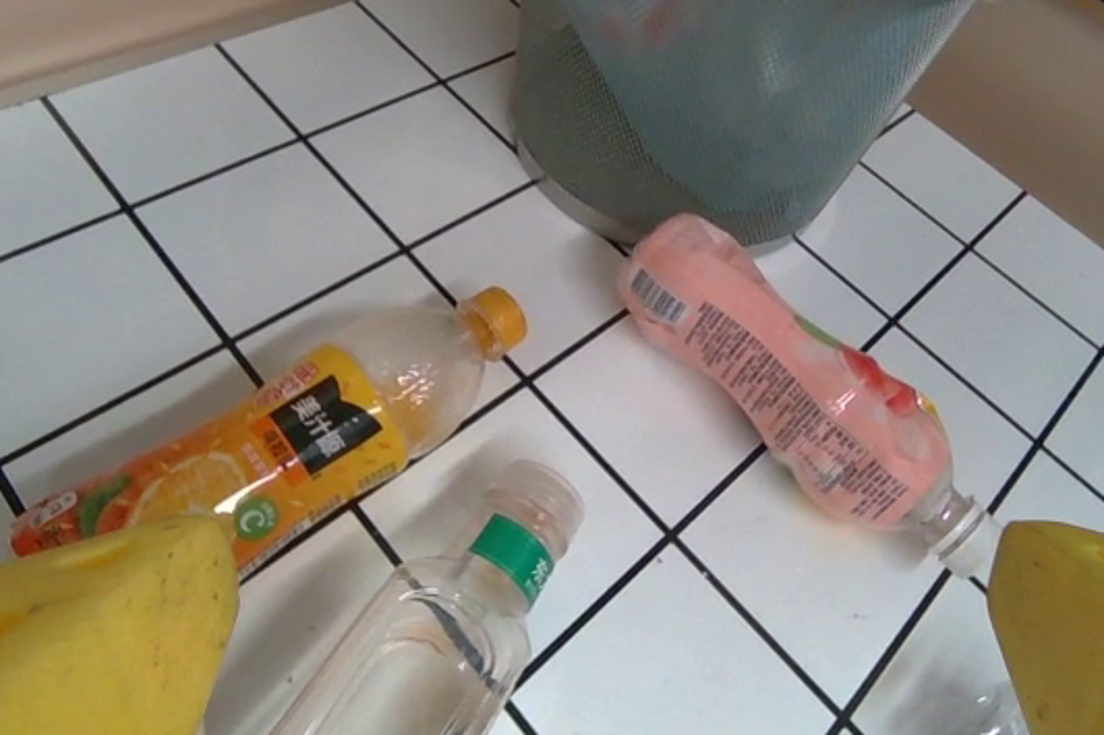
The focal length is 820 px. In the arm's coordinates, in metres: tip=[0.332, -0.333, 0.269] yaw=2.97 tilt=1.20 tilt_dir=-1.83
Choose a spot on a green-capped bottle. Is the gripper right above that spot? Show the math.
Green-capped bottle: pixel (423, 671)
Where the gripper would land: below the picture
Error right in the picture ≈ -0.013 m
Error up in the picture ≈ 0.054 m
Picture right, in the arm's axes = (cos(yaw), sin(yaw)) = (cos(2.97), sin(2.97)) = (-0.985, 0.171)
Picture up, in the arm's axes = (-sin(yaw), cos(yaw)) = (-0.171, -0.985)
Move = error right × picture right + error up × picture up = -0.013 × (-0.985, 0.171) + 0.054 × (-0.171, -0.985) = (0.004, -0.055) m
Target = tip + move = (0.332, -0.333) + (0.004, -0.055) = (0.336, -0.388) m
Distance to move = √(0.004² + (-0.055)²) = 0.055 m
Lined up (within 0.02 m)? 0.055 ≥ 0.02, so no
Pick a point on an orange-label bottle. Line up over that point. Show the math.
Orange-label bottle: pixel (311, 442)
Where the gripper would land: below the picture
Error right in the picture ≈ -0.066 m
Error up in the picture ≈ 0.114 m
Picture right, in the arm's axes = (cos(yaw), sin(yaw)) = (cos(2.97), sin(2.97)) = (-0.985, 0.171)
Picture up, in the arm's axes = (-sin(yaw), cos(yaw)) = (-0.171, -0.985)
Move = error right × picture right + error up × picture up = -0.066 × (-0.985, 0.171) + 0.114 × (-0.171, -0.985) = (0.046, -0.124) m
Target = tip + move = (0.332, -0.333) + (0.046, -0.124) = (0.378, -0.457) m
Distance to move = √(0.046² + (-0.124)²) = 0.132 m
Lined up already (within 0.02 m)? 0.132 ≥ 0.02, so no
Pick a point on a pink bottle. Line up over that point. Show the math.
Pink bottle: pixel (864, 444)
Where the gripper would land: below the picture
Error right in the picture ≈ 0.158 m
Error up in the picture ≈ 0.139 m
Picture right, in the arm's axes = (cos(yaw), sin(yaw)) = (cos(2.97), sin(2.97)) = (-0.985, 0.171)
Picture up, in the arm's axes = (-sin(yaw), cos(yaw)) = (-0.171, -0.985)
Move = error right × picture right + error up × picture up = 0.158 × (-0.985, 0.171) + 0.139 × (-0.171, -0.985) = (-0.179, -0.110) m
Target = tip + move = (0.332, -0.333) + (-0.179, -0.110) = (0.153, -0.443) m
Distance to move = √((-0.179)² + (-0.110)²) = 0.210 m
Lined up already (within 0.02 m)? 0.210 ≥ 0.02, so no
